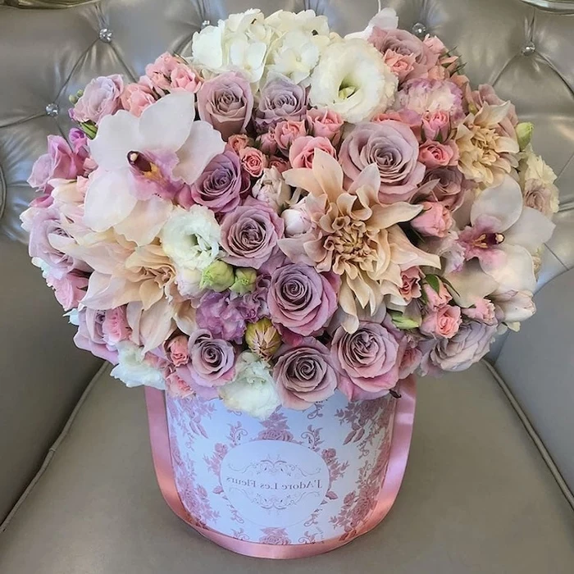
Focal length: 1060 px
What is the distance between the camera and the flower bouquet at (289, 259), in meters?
0.786 m
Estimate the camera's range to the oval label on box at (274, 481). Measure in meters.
0.917 m
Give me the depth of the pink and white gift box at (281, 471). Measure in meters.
0.908 m
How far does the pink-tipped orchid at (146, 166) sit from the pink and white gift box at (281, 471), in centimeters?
29.9 cm
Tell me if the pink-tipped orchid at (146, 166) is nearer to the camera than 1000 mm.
yes
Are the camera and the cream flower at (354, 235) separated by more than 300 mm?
yes
